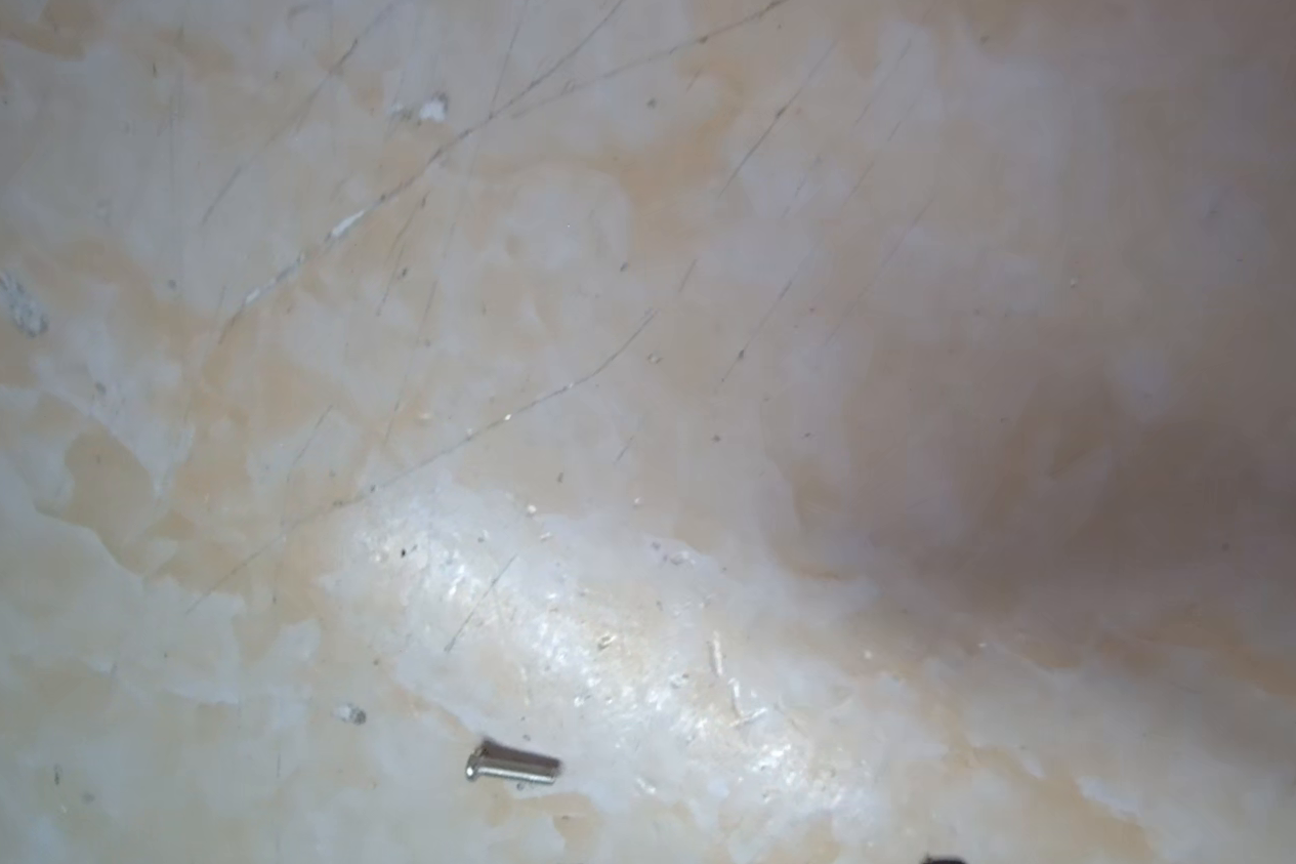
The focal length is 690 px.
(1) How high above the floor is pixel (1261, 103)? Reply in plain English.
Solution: It's 0.0 centimeters up.
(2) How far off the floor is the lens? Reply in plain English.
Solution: It's 16.7 centimeters up.
